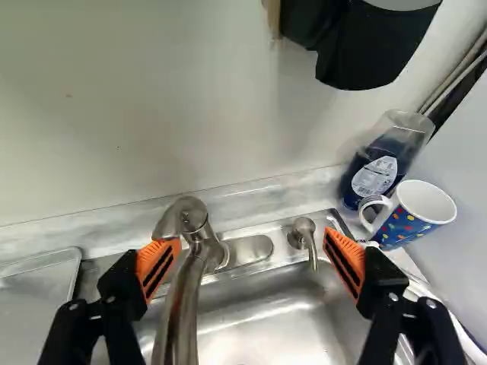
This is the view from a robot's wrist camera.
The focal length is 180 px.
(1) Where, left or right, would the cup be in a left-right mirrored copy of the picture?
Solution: left
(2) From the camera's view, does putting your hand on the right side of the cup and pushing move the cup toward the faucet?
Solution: yes
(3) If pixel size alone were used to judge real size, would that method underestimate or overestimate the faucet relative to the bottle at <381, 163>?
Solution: overestimate
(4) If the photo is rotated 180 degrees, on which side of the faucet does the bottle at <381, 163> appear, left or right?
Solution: left
